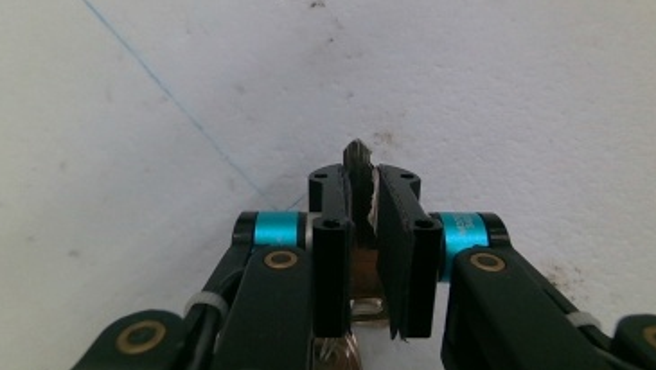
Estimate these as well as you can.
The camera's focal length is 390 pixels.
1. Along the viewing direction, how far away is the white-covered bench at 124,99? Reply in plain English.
The white-covered bench at 124,99 is at a depth of 13.5 cm.
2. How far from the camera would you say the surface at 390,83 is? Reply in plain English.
Along the camera's viewing axis, the surface at 390,83 is 13.4 cm out.
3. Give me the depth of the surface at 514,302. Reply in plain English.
The surface at 514,302 appears at a camera distance of 6.1 cm.
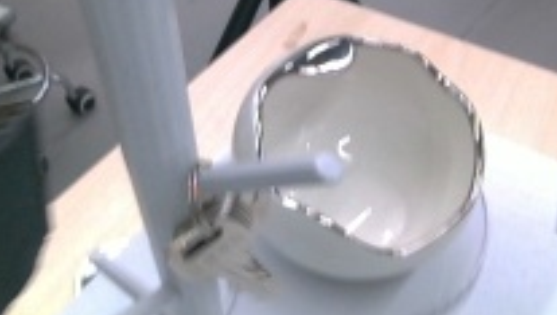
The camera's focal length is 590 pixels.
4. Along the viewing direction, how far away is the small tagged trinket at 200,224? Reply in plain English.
The small tagged trinket at 200,224 is at a depth of 16.4 cm.
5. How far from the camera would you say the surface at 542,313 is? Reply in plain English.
Along the camera's viewing axis, the surface at 542,313 is 34.1 cm out.
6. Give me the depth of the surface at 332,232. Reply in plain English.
The surface at 332,232 appears at a camera distance of 27.6 cm.
